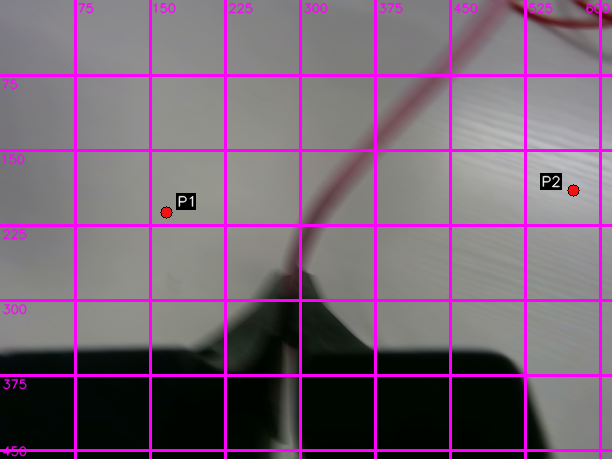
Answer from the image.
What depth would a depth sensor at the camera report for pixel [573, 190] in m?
0.20 metres

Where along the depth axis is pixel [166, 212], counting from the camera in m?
0.27 metres

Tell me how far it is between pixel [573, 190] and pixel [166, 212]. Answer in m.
0.25 metres

